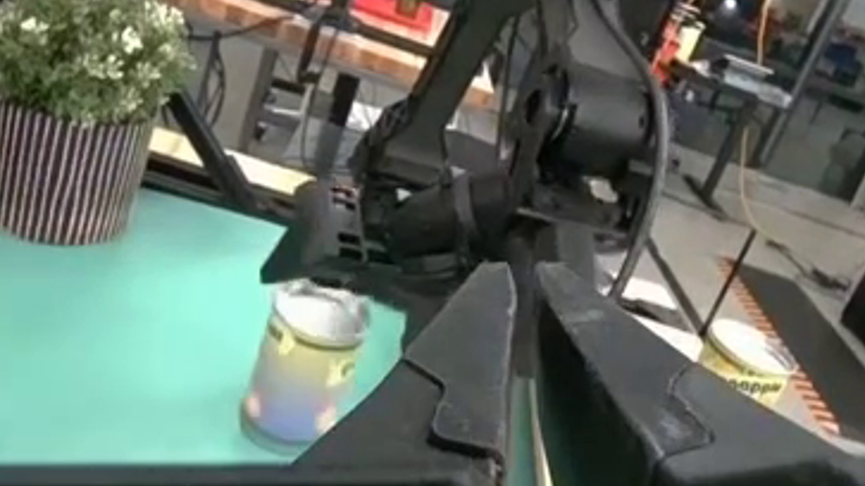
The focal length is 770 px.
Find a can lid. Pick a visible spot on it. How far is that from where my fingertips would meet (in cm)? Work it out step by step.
Where the fingertips would meet: at (538, 306), depth ≈ 10.9 cm
Can lid: at (737, 337), depth ≈ 60.8 cm
Forward = object depth − fingertip depth = 60.8 − 10.9 = 49.9 cm
Right of the fingertips ≈ 20.6 cm
Down from the fingertips ≈ 11.0 cm
Straight-line distance = √(forward² + right² + down²) = √(49.9² + 20.6² + 11.0²) = 55.1 cm
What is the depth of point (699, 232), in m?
4.183
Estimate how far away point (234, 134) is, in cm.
236.7
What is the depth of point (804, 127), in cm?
473.6
